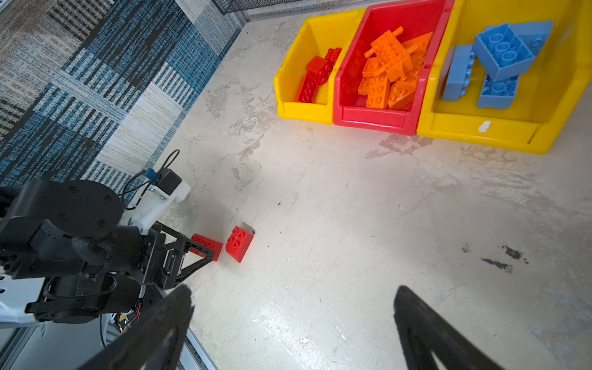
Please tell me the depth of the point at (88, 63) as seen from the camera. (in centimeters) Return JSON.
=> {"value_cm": 49.8}
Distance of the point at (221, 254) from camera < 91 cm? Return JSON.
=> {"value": true}
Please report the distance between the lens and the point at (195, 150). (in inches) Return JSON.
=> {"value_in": 21.4}
